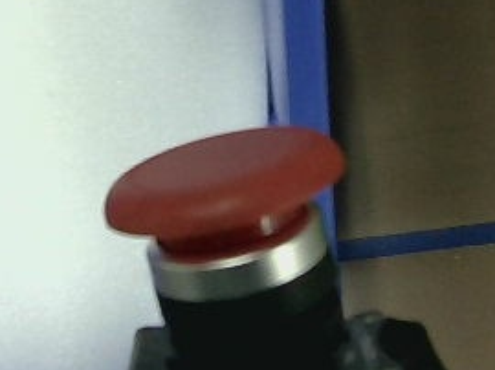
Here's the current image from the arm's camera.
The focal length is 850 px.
**Check the length of the red button.
Options: 52 mm | 37 mm**
37 mm

